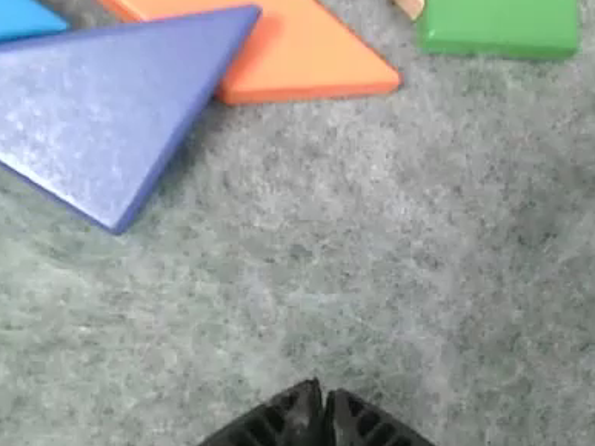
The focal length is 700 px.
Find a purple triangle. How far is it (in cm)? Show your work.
Location: (86, 109)
Endpoints: (62, 34), (89, 217)
Size in the image = √((89 - 62)² + (217 - 34)²) = 185 px
Physical size ≈ 3.1 cm
Distance from the camera = focal length × physical size / size in the image = 700 × 3.1 / 185 = 11.7 cm
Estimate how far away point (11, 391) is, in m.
0.122
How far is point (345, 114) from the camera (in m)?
0.141
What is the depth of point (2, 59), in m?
0.115
